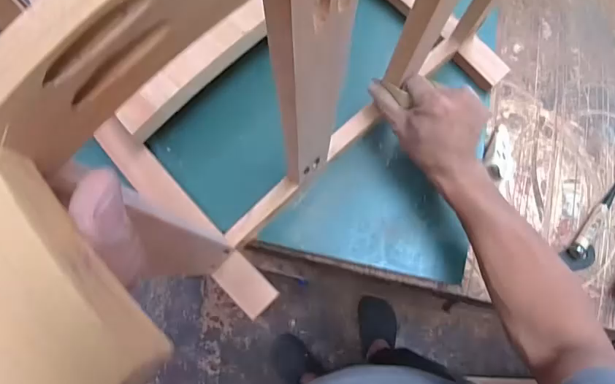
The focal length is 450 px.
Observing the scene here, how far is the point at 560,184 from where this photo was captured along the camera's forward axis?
1.878ft

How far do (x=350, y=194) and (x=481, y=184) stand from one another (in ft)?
0.54

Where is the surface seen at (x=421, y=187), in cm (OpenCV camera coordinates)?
(13.6, -0.7, 53.1)

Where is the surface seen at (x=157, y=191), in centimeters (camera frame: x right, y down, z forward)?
(-17.8, -0.3, 51.2)

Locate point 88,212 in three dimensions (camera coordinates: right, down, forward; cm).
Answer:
(-5.3, 0.4, 10.0)

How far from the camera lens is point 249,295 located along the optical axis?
0.48 metres

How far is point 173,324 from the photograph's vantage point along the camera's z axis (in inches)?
53.51

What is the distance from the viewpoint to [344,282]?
1.30 meters

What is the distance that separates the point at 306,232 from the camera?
521 millimetres

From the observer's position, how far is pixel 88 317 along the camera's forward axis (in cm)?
143.6

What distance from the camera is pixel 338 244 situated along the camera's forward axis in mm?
518

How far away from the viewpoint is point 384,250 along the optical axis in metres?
0.52

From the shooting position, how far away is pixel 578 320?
32.3 cm

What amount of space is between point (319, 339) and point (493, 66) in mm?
983
